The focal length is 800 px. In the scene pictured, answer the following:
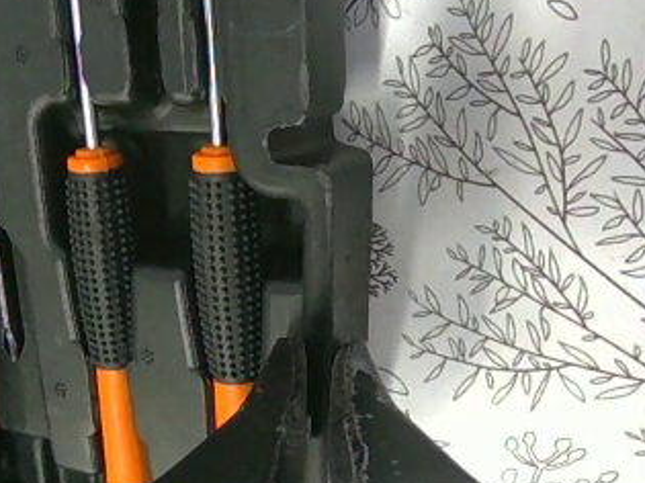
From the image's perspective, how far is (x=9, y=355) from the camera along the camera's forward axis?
0.597 ft

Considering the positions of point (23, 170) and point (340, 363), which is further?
point (23, 170)

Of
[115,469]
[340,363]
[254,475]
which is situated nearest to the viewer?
[254,475]

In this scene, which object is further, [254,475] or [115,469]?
[115,469]

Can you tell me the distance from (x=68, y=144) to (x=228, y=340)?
5.2cm

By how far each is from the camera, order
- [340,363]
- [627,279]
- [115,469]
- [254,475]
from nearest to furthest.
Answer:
[254,475]
[340,363]
[627,279]
[115,469]

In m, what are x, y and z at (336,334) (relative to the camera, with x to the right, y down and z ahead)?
(0.003, 0.017, 0.143)

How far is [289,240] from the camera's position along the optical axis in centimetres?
15.3

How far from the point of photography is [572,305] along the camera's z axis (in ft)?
0.511

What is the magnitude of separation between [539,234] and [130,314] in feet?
0.272

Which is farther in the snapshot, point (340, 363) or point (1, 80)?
point (1, 80)

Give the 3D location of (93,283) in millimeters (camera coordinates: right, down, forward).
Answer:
(-46, 8, 159)

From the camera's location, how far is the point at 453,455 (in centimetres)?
17.4

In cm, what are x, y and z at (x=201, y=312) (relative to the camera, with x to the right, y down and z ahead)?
(-2.3, 1.4, 15.4)

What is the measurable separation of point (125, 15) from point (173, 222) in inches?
1.68

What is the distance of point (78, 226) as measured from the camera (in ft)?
0.515

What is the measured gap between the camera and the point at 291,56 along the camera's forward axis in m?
0.132

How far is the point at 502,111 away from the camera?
0.151m

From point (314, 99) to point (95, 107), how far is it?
0.151 feet

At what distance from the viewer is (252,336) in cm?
15.3

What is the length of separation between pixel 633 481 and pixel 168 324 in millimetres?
99

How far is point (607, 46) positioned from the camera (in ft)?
0.464

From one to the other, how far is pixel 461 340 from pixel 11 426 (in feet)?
0.354
